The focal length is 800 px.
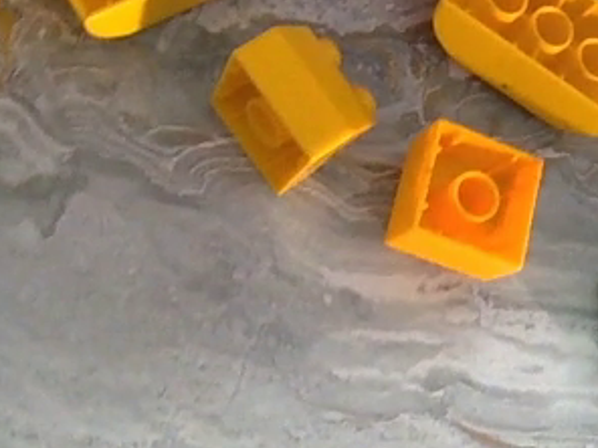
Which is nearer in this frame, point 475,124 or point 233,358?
point 233,358

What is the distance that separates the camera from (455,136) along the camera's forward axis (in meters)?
0.207

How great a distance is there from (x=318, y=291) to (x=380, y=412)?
36 mm

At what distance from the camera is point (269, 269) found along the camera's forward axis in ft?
0.680

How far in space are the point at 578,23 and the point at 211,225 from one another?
0.402 feet

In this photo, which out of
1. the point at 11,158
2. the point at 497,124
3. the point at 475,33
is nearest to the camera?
the point at 11,158

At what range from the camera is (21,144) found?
19.7 cm

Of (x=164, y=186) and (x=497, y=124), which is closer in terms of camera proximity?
(x=164, y=186)

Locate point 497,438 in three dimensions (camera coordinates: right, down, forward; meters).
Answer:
(0.054, 0.059, 0.214)

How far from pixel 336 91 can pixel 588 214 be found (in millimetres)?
95

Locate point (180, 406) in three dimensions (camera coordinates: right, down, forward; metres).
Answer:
(-0.029, 0.045, 0.193)

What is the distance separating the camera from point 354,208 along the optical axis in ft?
0.715

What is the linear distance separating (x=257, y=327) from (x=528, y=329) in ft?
0.259

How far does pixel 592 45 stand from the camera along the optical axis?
8.97 inches

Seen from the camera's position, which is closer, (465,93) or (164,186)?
(164,186)

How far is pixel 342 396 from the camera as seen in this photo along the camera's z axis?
0.672ft

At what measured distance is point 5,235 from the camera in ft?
0.625

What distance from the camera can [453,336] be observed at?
218mm

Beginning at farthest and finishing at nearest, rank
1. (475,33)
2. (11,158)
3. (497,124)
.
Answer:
(497,124), (475,33), (11,158)

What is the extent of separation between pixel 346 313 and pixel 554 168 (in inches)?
3.20

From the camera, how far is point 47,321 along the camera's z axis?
18.9 centimetres

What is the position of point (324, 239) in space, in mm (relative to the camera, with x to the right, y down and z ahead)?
(7, 4, 213)

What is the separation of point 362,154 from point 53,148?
0.271ft
